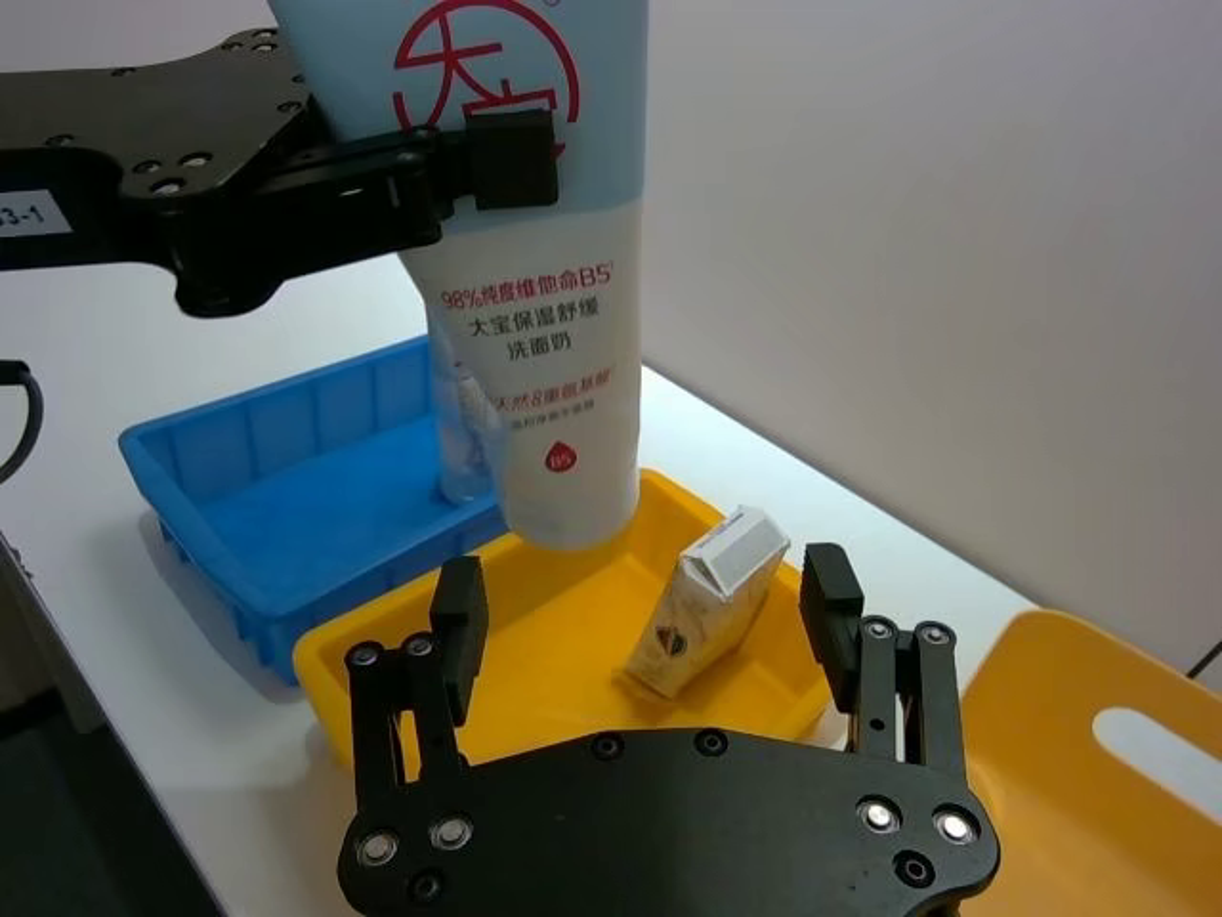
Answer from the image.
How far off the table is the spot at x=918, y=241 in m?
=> 0.202
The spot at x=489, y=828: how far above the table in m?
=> 0.274
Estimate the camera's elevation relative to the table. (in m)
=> 0.370
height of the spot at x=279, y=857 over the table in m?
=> 0.000
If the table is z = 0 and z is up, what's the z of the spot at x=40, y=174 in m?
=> 0.314
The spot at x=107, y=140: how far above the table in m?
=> 0.319
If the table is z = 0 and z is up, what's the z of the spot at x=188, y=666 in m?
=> 0.000
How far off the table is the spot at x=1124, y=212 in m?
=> 0.261
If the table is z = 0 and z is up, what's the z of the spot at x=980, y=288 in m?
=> 0.189
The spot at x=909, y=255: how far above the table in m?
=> 0.190
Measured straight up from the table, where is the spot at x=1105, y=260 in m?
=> 0.234
